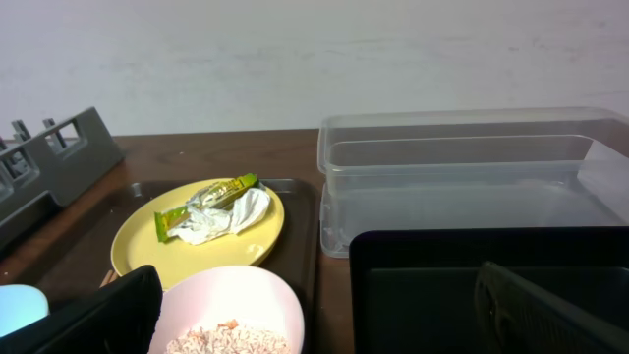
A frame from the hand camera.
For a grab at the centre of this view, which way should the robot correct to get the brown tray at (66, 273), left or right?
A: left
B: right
A: left
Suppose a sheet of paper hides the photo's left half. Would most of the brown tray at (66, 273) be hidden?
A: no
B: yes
B: yes
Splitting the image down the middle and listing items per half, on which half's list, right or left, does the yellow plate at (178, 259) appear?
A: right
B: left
B: left
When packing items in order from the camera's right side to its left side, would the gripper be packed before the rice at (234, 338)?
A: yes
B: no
A: yes
